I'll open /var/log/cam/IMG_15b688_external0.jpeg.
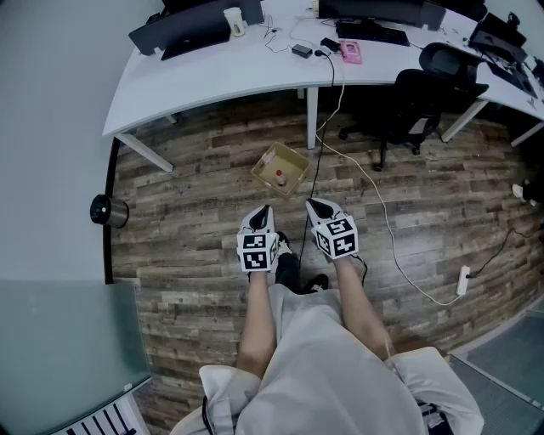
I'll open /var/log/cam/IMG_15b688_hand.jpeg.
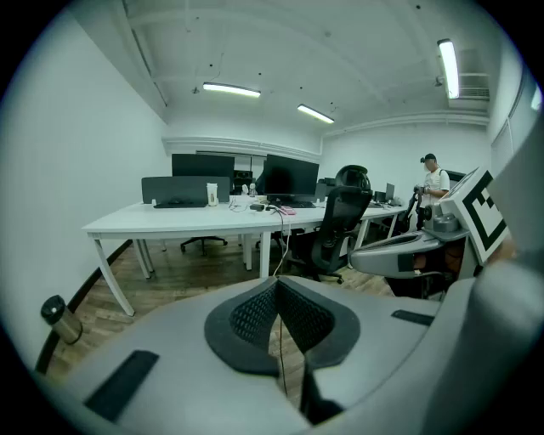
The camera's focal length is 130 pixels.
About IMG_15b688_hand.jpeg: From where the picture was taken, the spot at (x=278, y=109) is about 3.46 m away.
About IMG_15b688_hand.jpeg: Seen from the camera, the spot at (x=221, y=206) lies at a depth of 1.05 m.
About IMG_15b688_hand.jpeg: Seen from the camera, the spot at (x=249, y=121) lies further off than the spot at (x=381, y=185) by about 0.53 m.
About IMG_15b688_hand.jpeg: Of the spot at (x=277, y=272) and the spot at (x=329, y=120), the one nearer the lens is the spot at (x=277, y=272).
